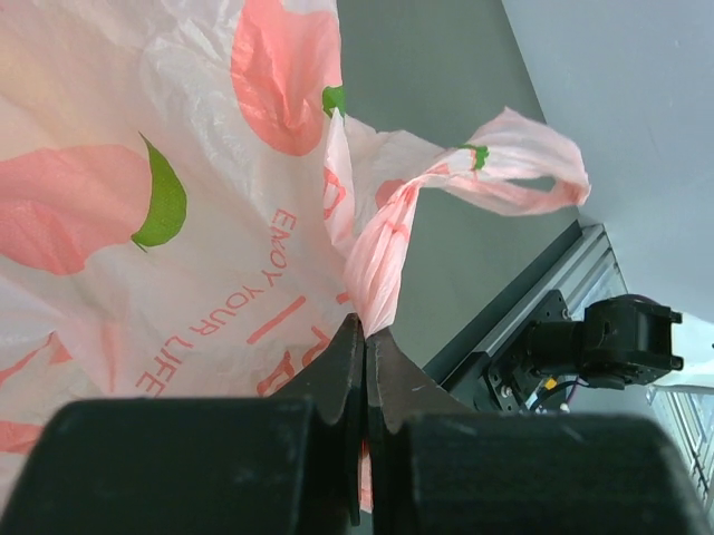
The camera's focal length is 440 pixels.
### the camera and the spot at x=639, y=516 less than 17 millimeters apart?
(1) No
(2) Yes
(1)

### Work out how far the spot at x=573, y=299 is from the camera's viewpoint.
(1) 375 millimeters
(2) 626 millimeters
(2)

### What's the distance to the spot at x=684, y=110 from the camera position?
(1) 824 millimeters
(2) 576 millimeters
(2)

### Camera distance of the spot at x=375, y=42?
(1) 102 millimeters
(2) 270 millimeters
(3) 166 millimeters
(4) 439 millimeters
(4)

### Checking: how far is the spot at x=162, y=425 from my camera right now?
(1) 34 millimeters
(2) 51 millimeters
(1)

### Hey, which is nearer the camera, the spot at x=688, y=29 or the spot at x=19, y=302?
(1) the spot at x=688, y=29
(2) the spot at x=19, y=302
(2)

